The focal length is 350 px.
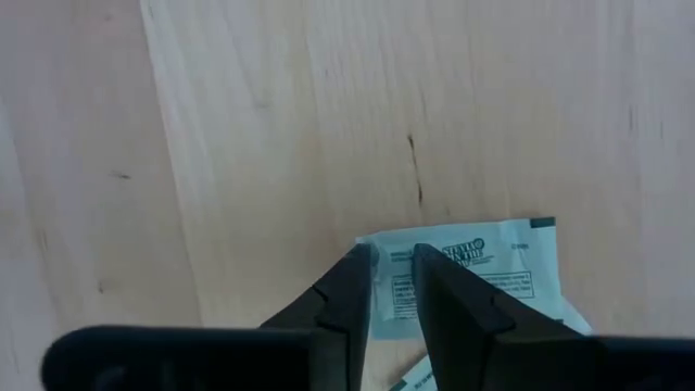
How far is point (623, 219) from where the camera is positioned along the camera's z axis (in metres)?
0.094

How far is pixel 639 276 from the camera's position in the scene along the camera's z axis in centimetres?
9.7

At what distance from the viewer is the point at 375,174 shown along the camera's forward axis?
0.305 ft

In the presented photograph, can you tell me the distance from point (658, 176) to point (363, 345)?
0.089 meters

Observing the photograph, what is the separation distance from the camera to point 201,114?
0.091 m

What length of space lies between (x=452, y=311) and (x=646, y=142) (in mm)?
71

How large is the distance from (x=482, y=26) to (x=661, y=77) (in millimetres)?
48

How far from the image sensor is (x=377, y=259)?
0.096 metres

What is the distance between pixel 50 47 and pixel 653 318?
17.8 cm

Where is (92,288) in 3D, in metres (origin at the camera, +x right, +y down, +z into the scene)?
(-0.073, 0.025, 0.098)

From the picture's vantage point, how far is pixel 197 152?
0.092 metres

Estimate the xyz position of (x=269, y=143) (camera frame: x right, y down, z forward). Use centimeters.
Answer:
(-2.1, -1.4, 9.2)

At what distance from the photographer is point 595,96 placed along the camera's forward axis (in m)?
0.090

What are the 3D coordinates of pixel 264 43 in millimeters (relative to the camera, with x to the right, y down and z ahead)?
(-22, -39, 88)

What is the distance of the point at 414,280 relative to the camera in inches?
3.92

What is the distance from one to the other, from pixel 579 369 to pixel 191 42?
100mm

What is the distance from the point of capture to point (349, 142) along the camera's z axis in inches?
3.61
